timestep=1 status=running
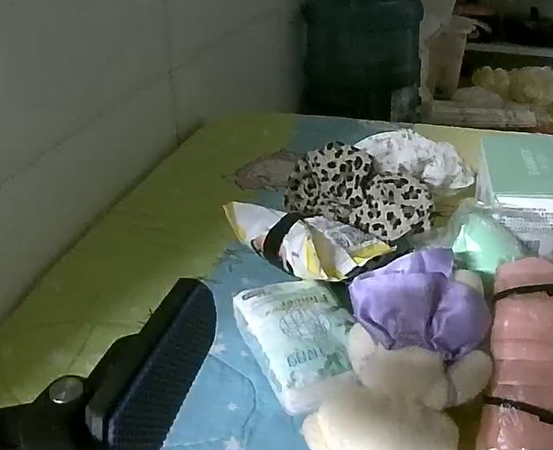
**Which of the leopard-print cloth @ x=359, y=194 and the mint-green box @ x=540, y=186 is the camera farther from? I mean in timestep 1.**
The farther one is the leopard-print cloth.

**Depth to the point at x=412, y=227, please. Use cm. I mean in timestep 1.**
Depth: 29.0 cm.

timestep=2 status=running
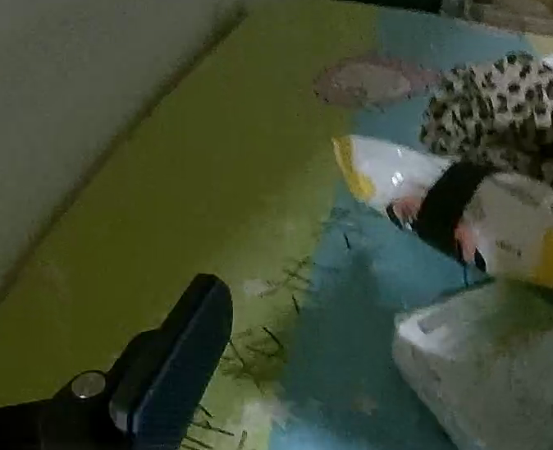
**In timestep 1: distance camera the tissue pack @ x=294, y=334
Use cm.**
23.7 cm or so.

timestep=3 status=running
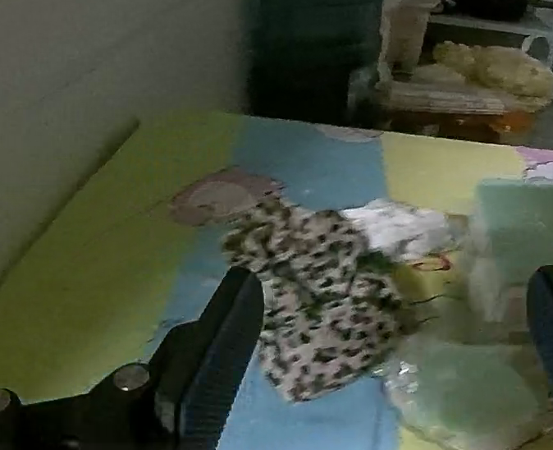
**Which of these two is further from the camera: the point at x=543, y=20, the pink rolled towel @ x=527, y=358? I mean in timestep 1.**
the point at x=543, y=20

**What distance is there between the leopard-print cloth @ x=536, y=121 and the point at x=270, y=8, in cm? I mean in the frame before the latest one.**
Best guess: 28.9 cm.

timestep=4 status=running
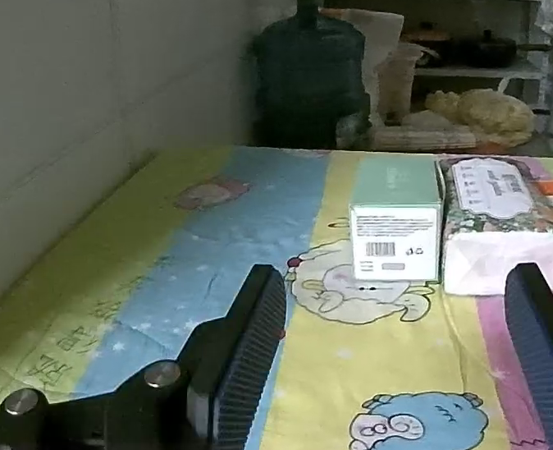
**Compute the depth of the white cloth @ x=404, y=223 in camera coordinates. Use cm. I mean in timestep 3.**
I'd estimate 25.6 cm.

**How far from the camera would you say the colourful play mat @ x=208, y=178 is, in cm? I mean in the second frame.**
It's 24.1 cm away.

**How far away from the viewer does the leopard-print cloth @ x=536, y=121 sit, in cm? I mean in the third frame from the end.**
It's roughly 18.3 cm from the lens.

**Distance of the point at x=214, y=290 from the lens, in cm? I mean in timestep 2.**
That's 11.1 cm.

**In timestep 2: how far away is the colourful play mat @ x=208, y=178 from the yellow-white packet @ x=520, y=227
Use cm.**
Straight line: 14.7 cm.

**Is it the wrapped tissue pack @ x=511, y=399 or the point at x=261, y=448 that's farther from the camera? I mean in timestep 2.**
The point at x=261, y=448 is deeper.

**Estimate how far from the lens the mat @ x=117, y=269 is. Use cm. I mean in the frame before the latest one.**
The mat @ x=117, y=269 sits about 31.6 cm away.

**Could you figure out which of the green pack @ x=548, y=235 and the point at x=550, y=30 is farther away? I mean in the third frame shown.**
The point at x=550, y=30 is more distant.

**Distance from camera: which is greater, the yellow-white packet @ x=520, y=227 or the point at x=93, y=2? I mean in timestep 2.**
My answer is the point at x=93, y=2.

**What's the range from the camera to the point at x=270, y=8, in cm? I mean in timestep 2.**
I'd say 40.6 cm.

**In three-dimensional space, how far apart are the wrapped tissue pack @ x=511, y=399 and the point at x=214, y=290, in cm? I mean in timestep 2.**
Best guess: 8.2 cm.

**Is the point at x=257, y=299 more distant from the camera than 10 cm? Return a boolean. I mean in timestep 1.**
true

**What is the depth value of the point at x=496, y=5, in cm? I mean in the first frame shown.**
Somewhere near 189.6 cm.

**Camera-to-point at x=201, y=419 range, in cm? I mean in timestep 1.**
23.1 cm from the camera.

